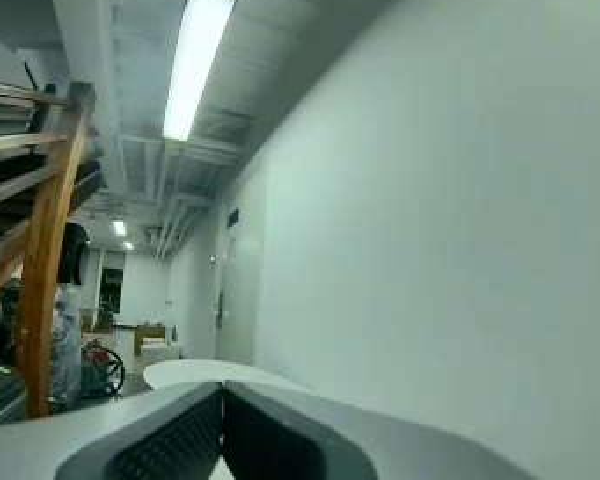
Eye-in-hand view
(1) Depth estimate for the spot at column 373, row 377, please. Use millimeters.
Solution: Around 689 mm
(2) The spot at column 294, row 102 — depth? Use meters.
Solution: Around 1.223 m
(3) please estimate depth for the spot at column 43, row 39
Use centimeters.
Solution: Around 133.0 cm
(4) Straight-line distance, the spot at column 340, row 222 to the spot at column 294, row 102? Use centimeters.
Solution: Around 69.3 cm
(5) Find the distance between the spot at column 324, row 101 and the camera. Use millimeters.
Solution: Around 1015 mm
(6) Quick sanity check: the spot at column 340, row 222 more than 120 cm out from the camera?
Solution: Nope
